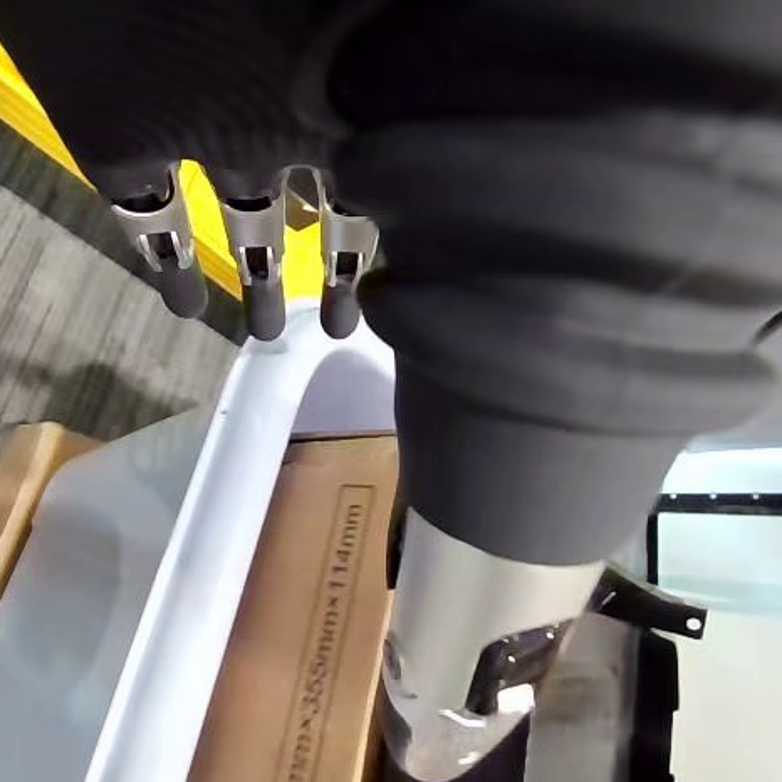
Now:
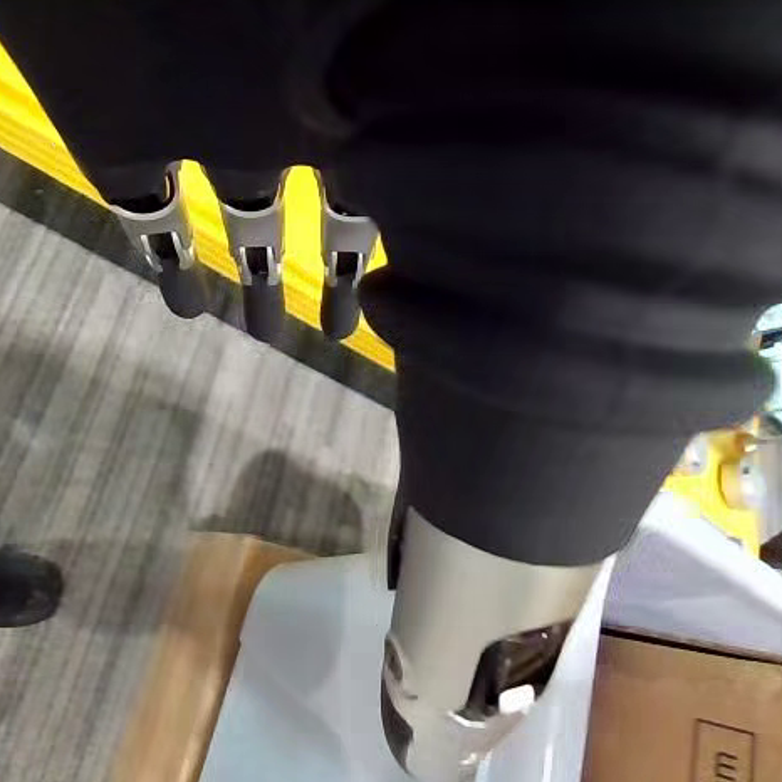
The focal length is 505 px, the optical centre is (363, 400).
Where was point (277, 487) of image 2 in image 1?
[103, 402]
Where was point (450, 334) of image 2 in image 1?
on the gripper
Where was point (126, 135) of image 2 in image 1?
on the gripper
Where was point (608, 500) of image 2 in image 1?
on the gripper
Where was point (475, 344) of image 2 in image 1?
on the gripper
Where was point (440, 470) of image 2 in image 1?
on the gripper
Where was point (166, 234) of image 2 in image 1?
on the gripper
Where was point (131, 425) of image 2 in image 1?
out of view
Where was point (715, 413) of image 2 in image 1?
on the gripper
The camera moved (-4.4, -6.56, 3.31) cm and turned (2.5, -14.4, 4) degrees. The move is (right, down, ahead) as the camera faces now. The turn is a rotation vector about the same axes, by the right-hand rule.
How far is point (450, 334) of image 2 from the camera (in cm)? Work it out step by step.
Same point in image 1: it moves with the camera, so can't triangulate
Estimated depth ≈ 6.3 cm
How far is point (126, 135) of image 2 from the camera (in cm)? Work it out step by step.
Same point in image 1: it moves with the camera, so can't triangulate
Estimated depth ≈ 7.6 cm
